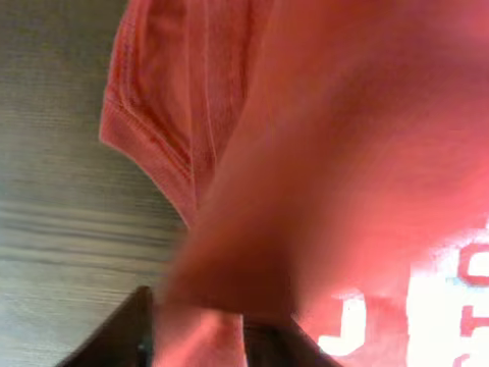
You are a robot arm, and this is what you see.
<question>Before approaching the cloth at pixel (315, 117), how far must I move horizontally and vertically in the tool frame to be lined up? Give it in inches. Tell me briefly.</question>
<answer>Go 1.9in to the right and 1.5in up.</answer>
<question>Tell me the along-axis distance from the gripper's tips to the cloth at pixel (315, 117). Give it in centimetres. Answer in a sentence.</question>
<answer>Along the tool axis, the cloth at pixel (315, 117) sits beyond the tool tip by 6.5cm.</answer>
